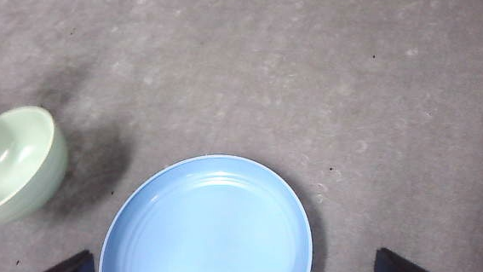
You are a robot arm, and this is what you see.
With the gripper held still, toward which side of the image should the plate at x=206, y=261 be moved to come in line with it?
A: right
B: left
A

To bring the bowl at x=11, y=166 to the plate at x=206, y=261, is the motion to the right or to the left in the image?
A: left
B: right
B

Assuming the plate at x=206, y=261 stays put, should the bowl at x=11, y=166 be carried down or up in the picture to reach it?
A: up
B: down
B

